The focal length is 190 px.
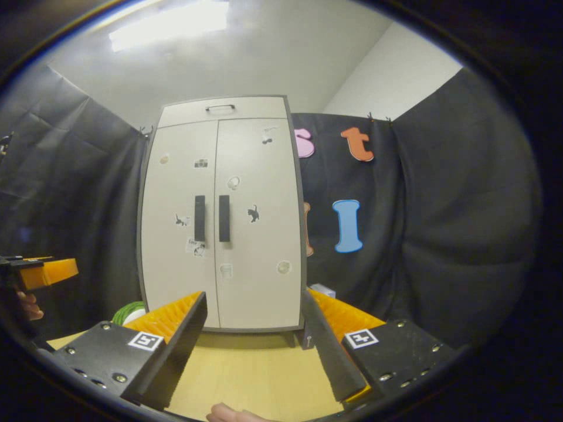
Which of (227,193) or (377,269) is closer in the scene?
(227,193)

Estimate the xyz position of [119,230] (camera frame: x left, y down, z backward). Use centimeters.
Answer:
(87.2, 11.8, -73.2)

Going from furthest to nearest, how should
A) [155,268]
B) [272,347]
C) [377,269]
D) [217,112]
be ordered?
[377,269], [217,112], [272,347], [155,268]

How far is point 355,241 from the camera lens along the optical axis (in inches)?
38.70

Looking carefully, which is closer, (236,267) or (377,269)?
(236,267)

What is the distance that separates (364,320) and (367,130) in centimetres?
133.1

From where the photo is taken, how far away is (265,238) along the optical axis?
0.514 metres

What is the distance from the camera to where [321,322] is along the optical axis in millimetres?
98

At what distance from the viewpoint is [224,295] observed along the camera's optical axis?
0.459 meters

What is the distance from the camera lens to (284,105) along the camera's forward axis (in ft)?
2.185

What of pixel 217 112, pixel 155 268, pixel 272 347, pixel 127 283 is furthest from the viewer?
pixel 127 283

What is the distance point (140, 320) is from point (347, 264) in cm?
104.1

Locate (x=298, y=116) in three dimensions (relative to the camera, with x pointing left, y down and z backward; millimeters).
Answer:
(-136, -724, -1122)

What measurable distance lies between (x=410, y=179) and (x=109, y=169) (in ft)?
5.906

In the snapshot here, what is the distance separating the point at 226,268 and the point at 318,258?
2.018 ft

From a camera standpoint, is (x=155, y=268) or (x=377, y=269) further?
(x=377, y=269)

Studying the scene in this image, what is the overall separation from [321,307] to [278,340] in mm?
657

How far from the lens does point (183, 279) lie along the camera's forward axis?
1.484 feet

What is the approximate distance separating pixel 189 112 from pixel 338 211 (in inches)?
35.98

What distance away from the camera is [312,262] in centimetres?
96.5

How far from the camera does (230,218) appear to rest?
0.507 metres

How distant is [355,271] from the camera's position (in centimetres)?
96.5

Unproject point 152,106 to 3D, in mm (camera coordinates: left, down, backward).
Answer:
(1569, -1554, -1612)
